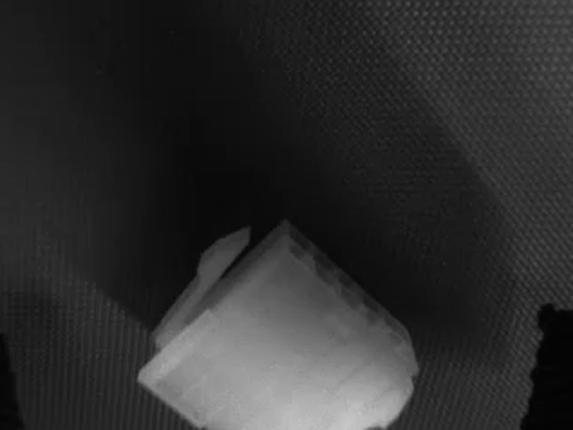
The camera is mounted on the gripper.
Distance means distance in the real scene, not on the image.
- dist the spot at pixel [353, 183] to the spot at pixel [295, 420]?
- around 3.0 cm
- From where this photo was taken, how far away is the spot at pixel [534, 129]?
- around 13.6 cm
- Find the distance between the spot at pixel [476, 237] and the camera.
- around 14.1 cm
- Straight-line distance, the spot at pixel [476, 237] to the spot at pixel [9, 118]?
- around 6.0 cm
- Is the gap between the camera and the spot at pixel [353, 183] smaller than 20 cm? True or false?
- true
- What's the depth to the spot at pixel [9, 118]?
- around 13.3 cm
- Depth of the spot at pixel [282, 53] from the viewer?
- around 13.2 cm
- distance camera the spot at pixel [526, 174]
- around 13.8 cm
